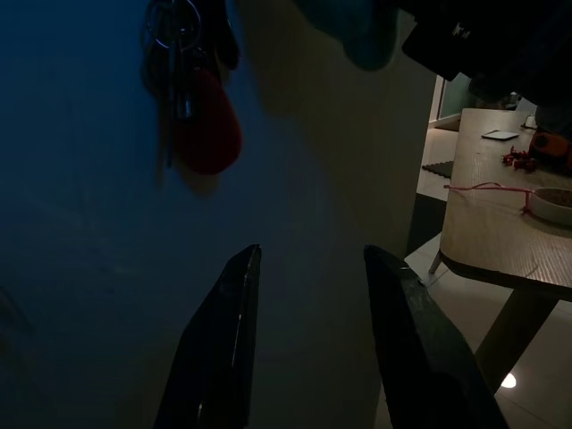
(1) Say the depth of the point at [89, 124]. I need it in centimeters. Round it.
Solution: 14
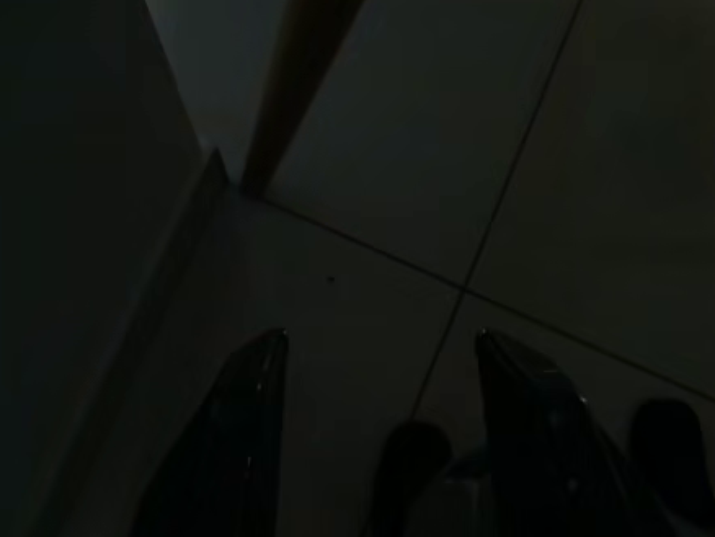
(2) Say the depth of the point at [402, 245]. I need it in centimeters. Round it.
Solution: 70
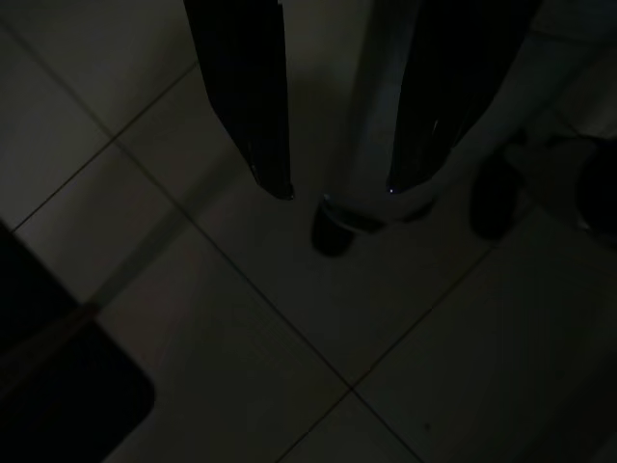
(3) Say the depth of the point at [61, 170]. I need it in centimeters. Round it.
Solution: 70
